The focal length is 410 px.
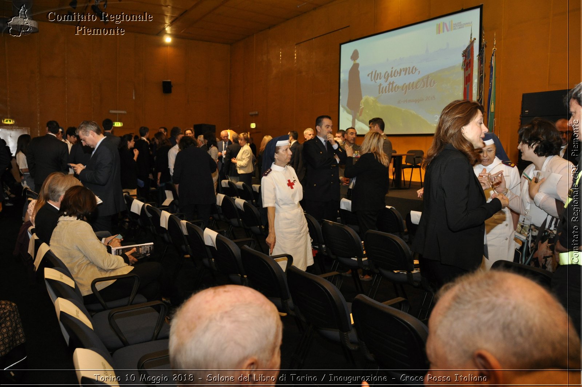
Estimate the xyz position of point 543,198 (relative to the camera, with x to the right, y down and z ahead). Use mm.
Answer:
(1623, 30, 2623)

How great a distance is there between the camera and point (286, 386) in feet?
6.10

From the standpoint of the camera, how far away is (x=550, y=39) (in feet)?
23.5

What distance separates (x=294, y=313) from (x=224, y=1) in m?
10.9

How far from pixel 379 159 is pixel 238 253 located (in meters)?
1.97

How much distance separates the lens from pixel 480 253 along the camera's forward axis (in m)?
2.20

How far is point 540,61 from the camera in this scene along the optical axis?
7.37 metres

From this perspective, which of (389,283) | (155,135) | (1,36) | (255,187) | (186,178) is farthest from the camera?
(1,36)

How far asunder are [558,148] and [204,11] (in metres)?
11.8

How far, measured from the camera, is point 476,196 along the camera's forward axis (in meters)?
2.16

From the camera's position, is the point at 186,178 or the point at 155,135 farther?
the point at 155,135

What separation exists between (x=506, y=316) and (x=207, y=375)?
0.62 metres

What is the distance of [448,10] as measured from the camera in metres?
8.77

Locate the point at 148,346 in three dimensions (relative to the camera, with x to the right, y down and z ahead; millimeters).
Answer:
(-801, 860, 2307)

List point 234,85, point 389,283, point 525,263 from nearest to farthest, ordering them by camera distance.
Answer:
point 525,263, point 389,283, point 234,85

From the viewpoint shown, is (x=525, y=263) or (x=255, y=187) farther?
(x=255, y=187)

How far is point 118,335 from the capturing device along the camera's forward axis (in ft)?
7.69

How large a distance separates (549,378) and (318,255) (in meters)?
3.89

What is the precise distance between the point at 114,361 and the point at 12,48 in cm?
1483

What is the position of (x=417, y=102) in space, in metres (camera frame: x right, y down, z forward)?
(2.95, -2.13, 9.53)

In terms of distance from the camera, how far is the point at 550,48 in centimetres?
720

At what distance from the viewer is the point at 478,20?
26.7ft

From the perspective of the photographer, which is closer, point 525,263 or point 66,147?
point 525,263
